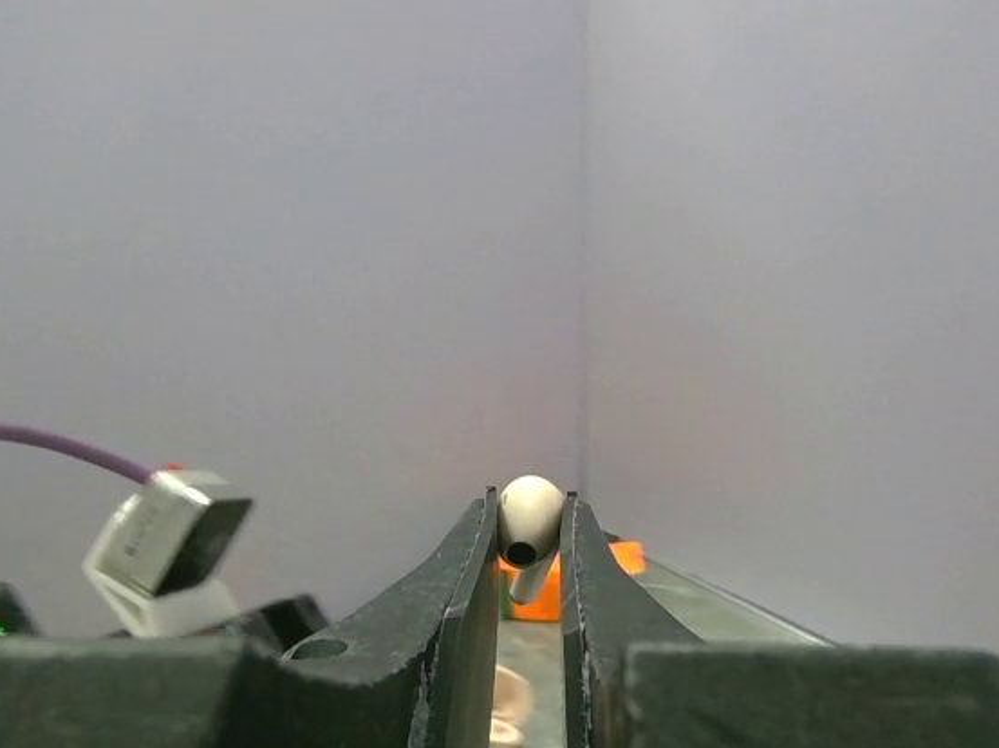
Do you know how far the fingertips are from the earbud? Reply in plain English.

I'd put it at 0.013 meters.

